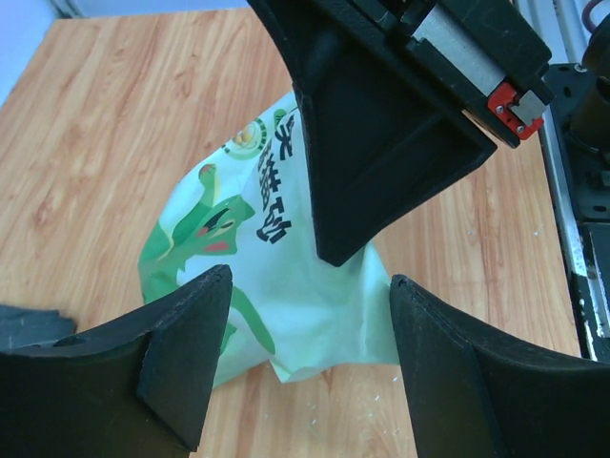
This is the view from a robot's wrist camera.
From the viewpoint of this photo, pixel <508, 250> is 33.9 centimeters away.
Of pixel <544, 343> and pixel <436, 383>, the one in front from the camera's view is pixel <436, 383>.
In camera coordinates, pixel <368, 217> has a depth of 14.6 centimeters.
